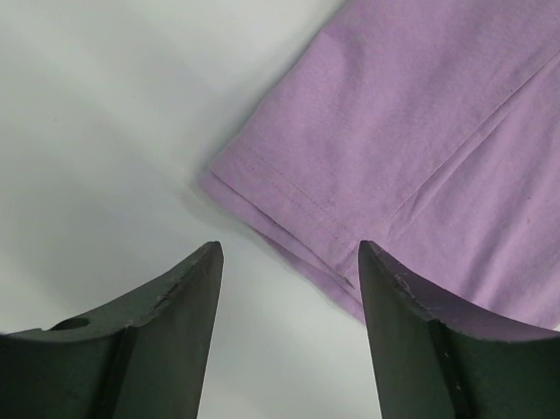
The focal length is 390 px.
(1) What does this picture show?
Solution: A piece of light purple clothing or cloth with stitched hems lies on a plain white surface, with the dark fingers of a gripper at the bottom of the view.
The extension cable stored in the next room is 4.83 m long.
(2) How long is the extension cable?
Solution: The extension cable is 4.83 m long.
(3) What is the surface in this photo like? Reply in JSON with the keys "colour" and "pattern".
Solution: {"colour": "white", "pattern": "plain"}
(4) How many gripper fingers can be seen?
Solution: Two fingers
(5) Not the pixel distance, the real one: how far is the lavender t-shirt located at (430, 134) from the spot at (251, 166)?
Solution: The lavender t-shirt located at (430, 134) and the spot at (251, 166) are 3.5 in apart.
